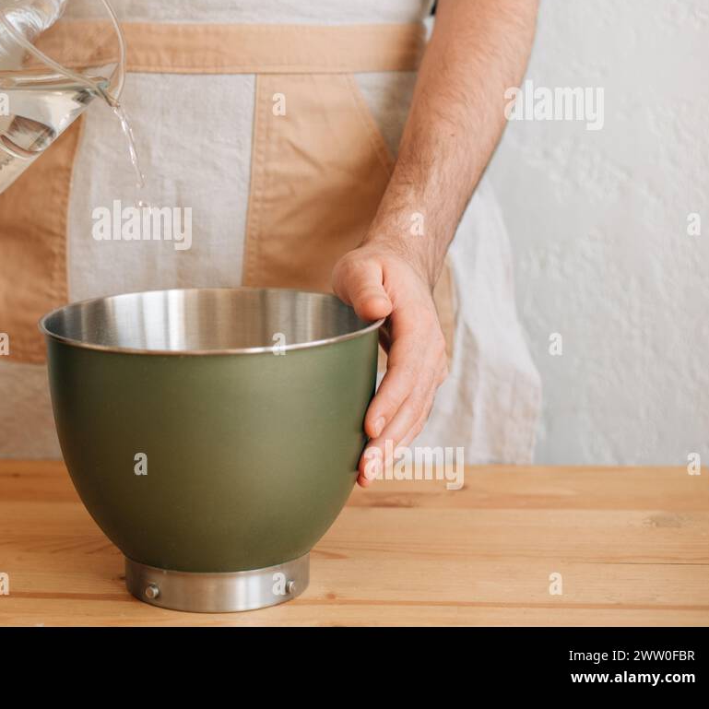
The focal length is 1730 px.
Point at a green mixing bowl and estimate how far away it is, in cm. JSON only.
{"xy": [213, 432], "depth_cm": 108.5}
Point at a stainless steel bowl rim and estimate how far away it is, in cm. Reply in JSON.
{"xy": [198, 353], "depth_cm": 106.9}
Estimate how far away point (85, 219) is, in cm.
157.2
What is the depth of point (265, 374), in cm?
108.0
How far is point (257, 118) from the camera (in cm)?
153.8
